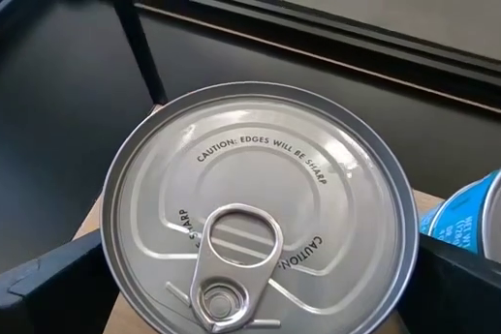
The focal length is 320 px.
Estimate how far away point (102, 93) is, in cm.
25.1
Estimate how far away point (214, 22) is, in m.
0.28
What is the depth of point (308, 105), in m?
0.10
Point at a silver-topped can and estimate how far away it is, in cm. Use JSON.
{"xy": [249, 242], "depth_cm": 7.8}
